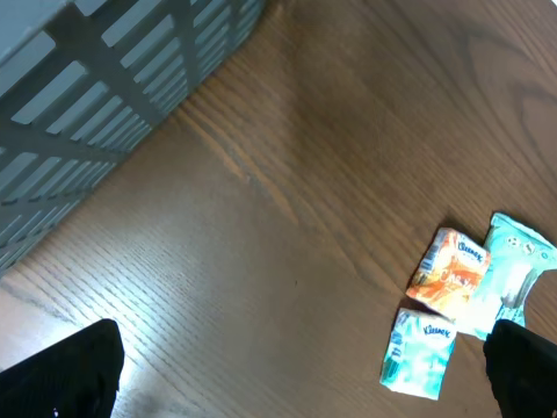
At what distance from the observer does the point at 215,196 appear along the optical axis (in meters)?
0.337

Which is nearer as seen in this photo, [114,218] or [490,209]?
[114,218]

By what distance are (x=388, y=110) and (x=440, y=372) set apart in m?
0.247

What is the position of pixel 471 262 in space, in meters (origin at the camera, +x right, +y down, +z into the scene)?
(0.177, 0.049, 0.334)

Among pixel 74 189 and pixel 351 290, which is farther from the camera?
pixel 351 290

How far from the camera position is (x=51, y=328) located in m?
0.322

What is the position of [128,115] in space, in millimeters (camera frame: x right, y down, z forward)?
(-81, -51, 208)

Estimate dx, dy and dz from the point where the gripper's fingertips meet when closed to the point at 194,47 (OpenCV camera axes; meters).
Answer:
(-0.050, -0.123, 0.114)

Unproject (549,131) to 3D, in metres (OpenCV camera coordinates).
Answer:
(0.286, -0.082, 0.379)

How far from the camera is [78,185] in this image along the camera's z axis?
244mm

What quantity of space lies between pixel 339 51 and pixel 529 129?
21.6 cm

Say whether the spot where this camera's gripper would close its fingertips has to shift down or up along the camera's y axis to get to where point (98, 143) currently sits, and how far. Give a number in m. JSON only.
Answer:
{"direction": "up", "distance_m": 0.069}

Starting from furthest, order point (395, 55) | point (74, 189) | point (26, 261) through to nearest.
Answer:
point (395, 55), point (26, 261), point (74, 189)

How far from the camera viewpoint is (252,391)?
1.130ft

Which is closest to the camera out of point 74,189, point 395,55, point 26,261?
point 74,189

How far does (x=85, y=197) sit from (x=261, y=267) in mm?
159

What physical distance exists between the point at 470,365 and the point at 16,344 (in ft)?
1.370

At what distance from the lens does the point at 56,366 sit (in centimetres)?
7.7

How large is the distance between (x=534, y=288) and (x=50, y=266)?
464 mm

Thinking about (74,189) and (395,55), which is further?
(395,55)

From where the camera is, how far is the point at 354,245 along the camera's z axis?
1.162 ft

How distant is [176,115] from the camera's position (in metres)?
0.331

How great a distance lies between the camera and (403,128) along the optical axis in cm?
35.8

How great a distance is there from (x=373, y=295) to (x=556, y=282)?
0.208 metres

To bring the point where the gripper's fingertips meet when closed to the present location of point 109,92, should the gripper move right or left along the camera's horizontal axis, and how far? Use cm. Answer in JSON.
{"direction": "left", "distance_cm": 7.5}

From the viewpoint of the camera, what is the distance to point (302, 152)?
1.135 feet

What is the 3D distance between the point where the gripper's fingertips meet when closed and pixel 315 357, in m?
0.278
